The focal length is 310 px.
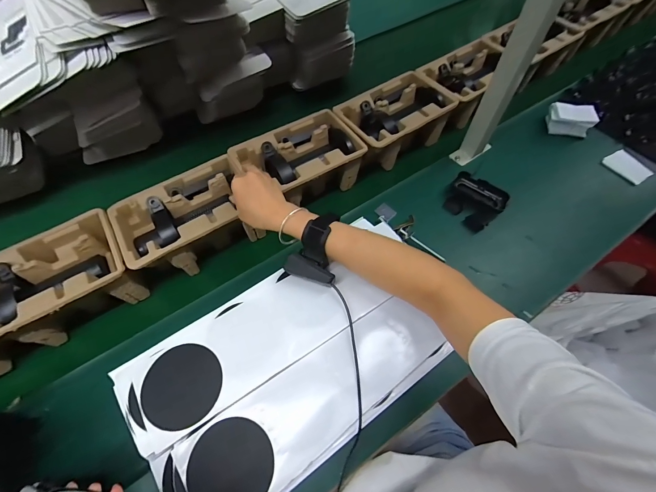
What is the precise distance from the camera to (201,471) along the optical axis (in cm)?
34.4

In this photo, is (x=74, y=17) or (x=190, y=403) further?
(x=74, y=17)

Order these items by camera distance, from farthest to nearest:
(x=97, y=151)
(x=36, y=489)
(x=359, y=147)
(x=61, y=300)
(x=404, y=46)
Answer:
(x=404, y=46)
(x=97, y=151)
(x=359, y=147)
(x=61, y=300)
(x=36, y=489)

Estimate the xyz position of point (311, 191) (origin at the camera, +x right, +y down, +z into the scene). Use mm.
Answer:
(-35, -112, 631)

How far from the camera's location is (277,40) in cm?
73.3

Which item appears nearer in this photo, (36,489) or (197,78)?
(36,489)

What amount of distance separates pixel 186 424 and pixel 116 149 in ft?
2.023

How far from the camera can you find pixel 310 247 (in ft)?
1.355

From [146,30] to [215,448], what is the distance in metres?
0.728

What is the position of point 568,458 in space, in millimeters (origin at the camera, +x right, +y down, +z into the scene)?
(156, 138, 199)

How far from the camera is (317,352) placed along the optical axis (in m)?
0.404

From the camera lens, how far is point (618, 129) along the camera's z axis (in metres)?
0.695

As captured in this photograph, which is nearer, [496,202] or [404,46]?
[496,202]

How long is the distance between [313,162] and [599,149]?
0.640 metres

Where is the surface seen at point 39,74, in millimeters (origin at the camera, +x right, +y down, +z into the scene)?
(-542, -322, 580)

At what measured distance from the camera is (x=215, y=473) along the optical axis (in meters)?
0.343

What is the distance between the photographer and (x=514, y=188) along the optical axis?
32.78 inches

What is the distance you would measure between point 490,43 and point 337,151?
49.2cm

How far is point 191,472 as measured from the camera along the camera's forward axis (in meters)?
0.343

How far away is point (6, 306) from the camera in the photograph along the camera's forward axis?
43.2cm

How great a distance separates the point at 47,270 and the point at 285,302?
385 millimetres

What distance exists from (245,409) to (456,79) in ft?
2.473

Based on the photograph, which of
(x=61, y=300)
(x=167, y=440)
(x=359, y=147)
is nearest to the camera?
(x=167, y=440)
